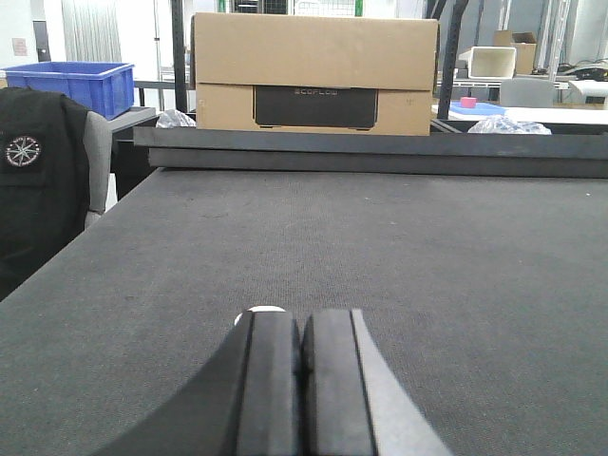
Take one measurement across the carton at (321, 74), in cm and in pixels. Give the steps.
True size ≈ 46.0 cm
Opposite edges: (193, 70), (433, 78)
Apparent size = √((433 - 193)² + (78 - 70)²) = 240 px
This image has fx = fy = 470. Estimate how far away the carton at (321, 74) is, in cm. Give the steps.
Distance = focal length · true size / apparent size = 470 · 46.0 / 240 = 90.1 cm
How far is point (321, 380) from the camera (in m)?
0.083
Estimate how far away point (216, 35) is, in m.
0.880
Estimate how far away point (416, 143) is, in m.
0.894
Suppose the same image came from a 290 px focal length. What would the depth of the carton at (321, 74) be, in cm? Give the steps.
Distance = focal length · true size / apparent size = 290 · 46.0 / 240 = 55.6 cm
